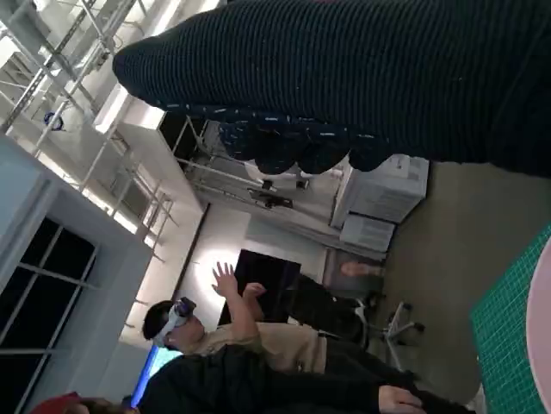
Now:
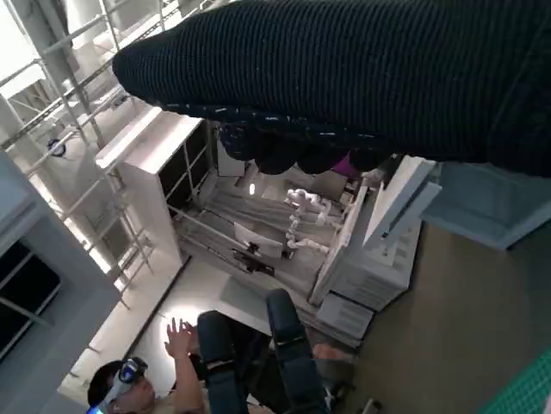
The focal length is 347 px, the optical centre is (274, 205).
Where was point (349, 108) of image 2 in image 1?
on the gripper
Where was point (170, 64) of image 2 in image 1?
on the gripper
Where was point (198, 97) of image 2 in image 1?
on the gripper
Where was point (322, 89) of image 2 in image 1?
on the gripper
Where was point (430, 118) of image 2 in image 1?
on the gripper
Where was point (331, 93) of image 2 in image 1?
on the gripper
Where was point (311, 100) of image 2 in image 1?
on the gripper
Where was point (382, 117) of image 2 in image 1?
on the gripper
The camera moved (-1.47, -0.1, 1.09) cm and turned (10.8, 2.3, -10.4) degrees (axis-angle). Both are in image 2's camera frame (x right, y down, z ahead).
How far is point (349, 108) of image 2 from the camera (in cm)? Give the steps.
Same point in image 1: it moves with the camera, so can't triangulate
Estimated depth: about 7.0 cm
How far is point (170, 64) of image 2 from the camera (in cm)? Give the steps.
Same point in image 1: it moves with the camera, so can't triangulate
Estimated depth: about 8.0 cm
